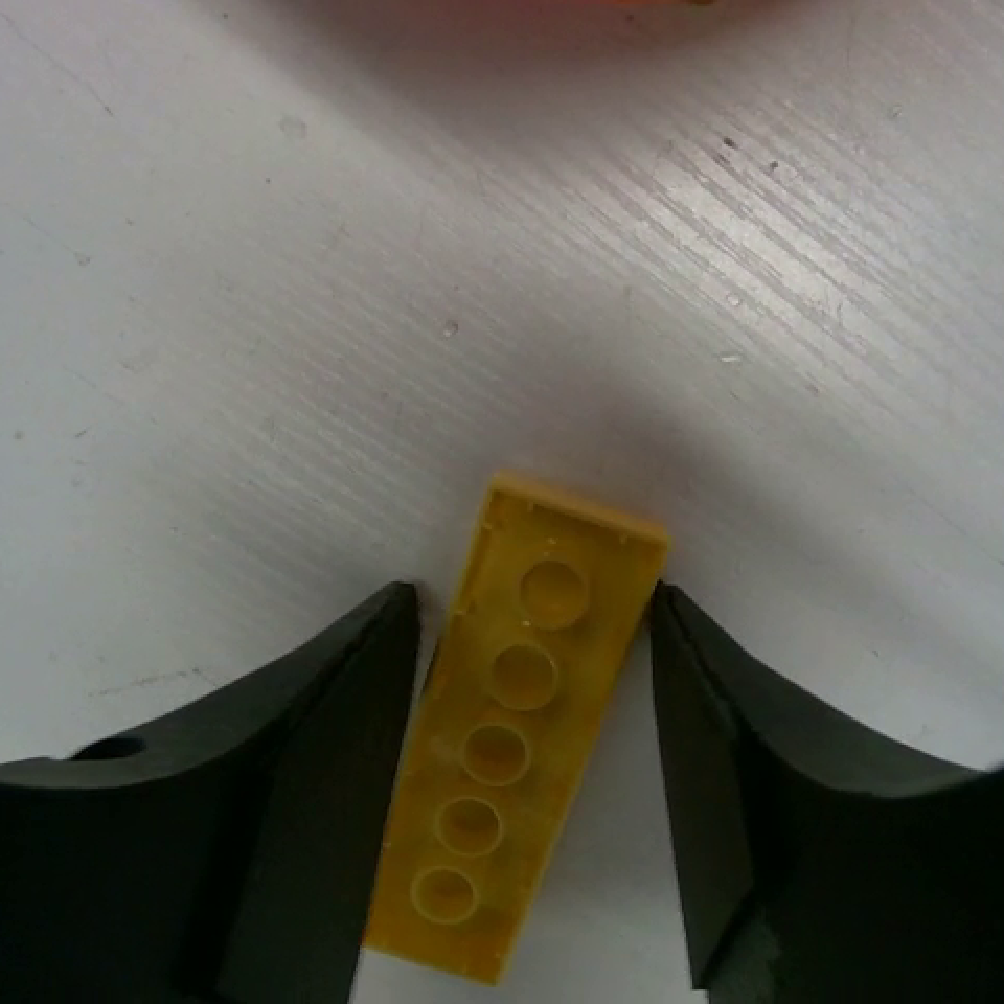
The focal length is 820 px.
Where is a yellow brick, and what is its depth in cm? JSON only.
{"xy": [563, 569], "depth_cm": 13.9}
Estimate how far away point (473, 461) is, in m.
0.146
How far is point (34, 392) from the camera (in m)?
0.147
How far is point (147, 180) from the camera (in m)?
0.137
